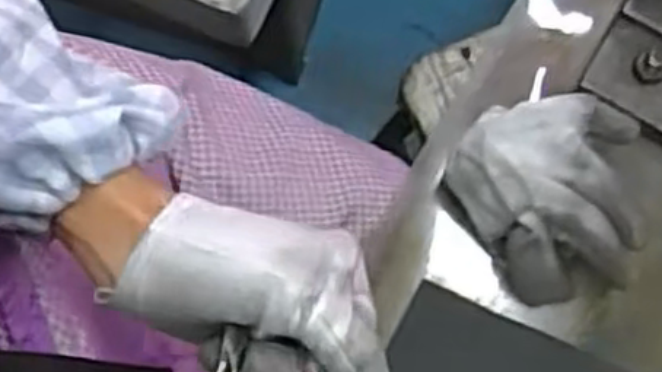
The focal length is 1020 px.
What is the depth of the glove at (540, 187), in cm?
47.3
